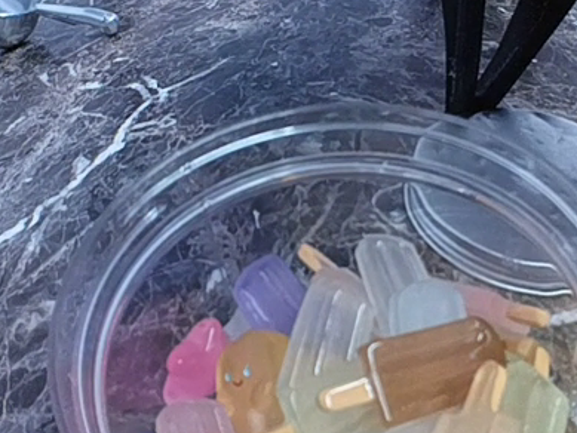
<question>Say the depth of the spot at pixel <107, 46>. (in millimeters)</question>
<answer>It's about 293 mm away.</answer>
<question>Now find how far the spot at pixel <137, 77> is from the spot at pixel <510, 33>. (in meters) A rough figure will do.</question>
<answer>roughly 0.19 m</answer>
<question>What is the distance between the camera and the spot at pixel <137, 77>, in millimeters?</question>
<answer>I'd estimate 256 mm.</answer>
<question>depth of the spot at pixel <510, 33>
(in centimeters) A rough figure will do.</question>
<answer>18 cm from the camera.</answer>
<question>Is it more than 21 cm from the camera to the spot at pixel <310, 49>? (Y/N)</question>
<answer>Y</answer>
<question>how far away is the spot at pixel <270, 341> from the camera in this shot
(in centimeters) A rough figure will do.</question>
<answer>10 cm or so.</answer>
